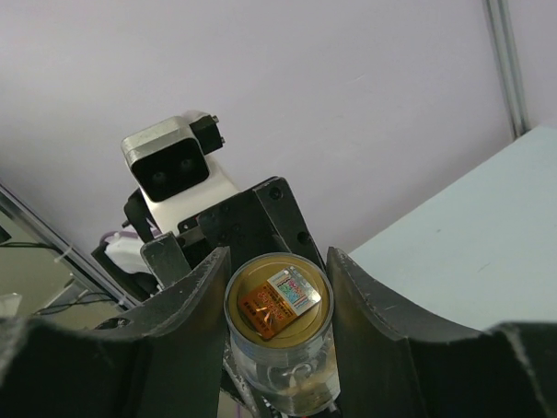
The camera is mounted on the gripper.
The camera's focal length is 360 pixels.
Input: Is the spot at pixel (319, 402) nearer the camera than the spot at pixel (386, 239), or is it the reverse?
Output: spot at pixel (319, 402)
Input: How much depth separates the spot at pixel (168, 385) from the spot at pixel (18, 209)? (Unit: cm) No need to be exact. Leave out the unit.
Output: 59
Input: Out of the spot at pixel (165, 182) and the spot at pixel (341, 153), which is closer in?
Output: spot at pixel (165, 182)
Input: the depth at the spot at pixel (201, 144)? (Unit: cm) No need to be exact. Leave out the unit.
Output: 23
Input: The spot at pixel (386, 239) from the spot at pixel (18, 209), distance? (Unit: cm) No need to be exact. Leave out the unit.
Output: 75
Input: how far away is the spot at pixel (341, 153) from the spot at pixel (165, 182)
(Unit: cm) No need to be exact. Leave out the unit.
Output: 63
